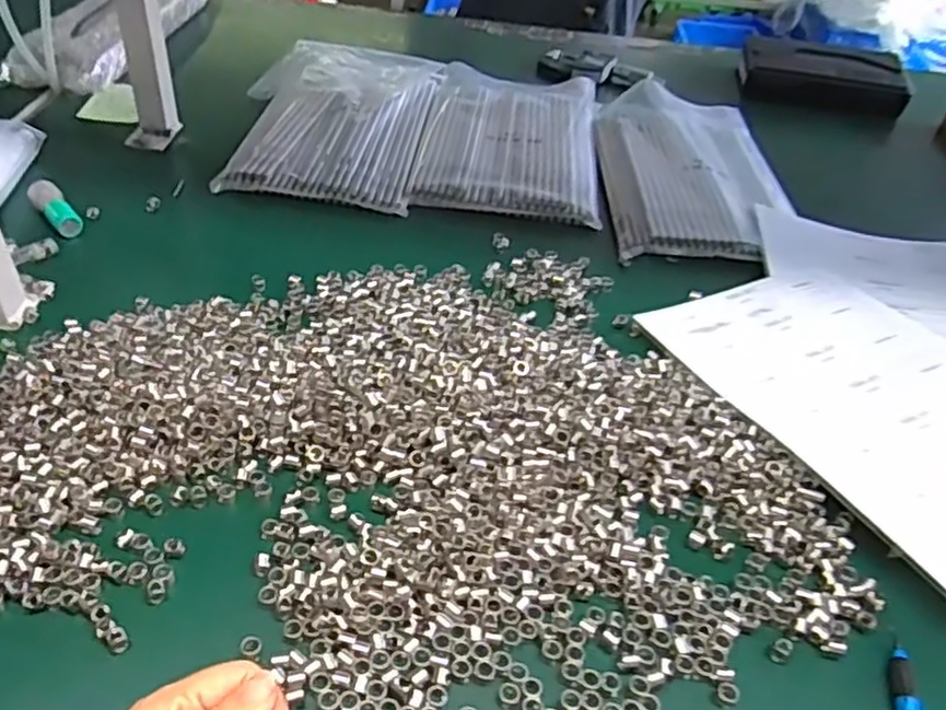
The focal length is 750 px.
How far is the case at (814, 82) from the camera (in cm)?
98.4
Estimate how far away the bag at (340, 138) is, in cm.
80.2
